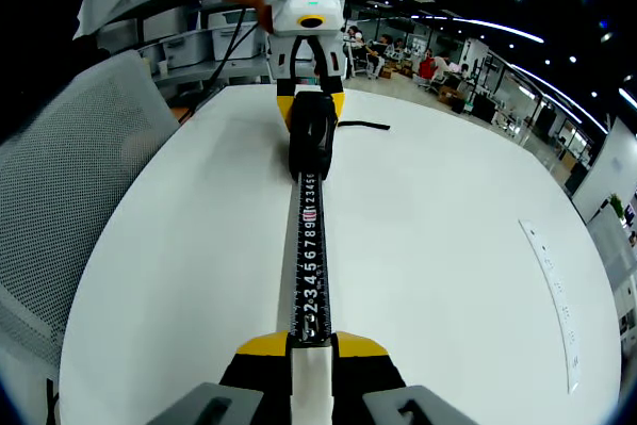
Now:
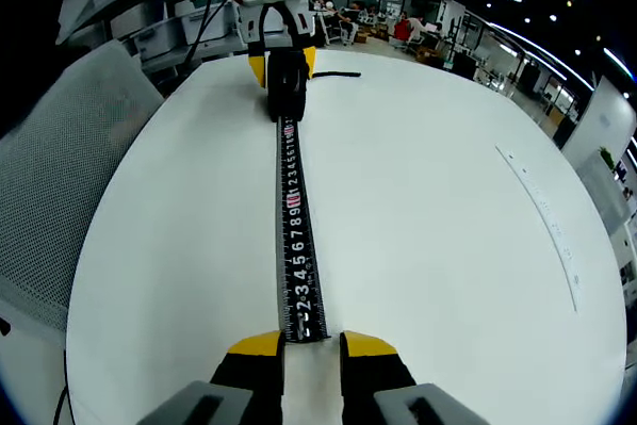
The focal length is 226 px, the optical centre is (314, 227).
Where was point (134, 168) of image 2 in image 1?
[140, 205]
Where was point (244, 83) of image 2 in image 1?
[268, 121]
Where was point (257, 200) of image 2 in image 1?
[268, 280]
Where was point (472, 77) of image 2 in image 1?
[490, 120]
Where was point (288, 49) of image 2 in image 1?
[317, 94]
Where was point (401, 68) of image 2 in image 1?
[426, 119]
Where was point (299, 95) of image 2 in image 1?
[325, 151]
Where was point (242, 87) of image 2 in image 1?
[265, 126]
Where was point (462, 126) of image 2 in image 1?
[486, 192]
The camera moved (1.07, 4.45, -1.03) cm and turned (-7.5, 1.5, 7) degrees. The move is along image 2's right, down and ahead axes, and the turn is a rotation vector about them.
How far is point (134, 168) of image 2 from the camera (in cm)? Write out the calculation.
In image 1: (140, 205)
Lens distortion: too large to triangulate
Depth by eye ≈ 20.1 cm
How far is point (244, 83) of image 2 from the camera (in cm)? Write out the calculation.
In image 1: (268, 121)
Lens distortion: too large to triangulate
Depth by eye ≈ 32.2 cm
